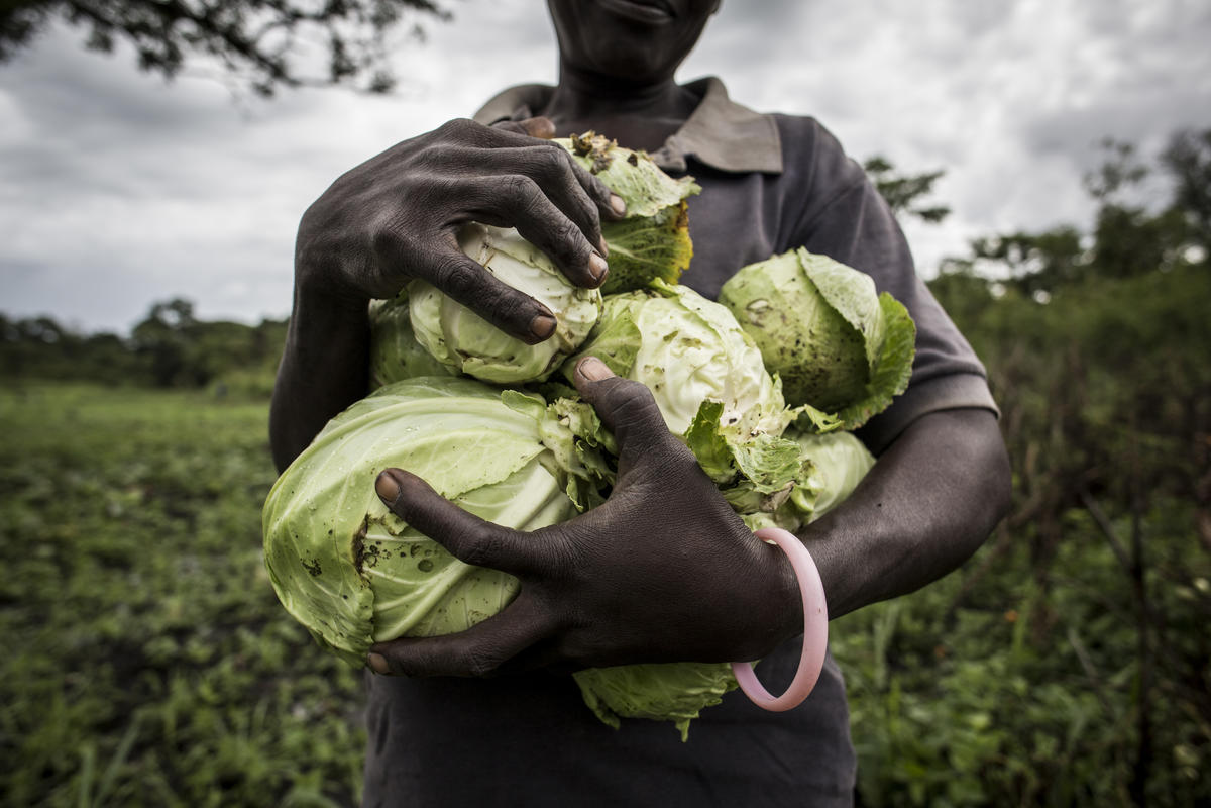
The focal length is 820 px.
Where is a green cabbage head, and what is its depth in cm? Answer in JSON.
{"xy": [387, 553], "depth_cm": 37.4}
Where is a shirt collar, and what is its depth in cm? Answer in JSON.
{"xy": [695, 137], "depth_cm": 57.2}
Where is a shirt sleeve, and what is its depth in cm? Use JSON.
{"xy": [892, 272], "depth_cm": 53.3}
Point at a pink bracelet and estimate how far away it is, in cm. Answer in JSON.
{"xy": [809, 629], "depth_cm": 35.6}
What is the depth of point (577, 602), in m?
0.359
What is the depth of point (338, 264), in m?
0.385
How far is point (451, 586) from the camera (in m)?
0.376
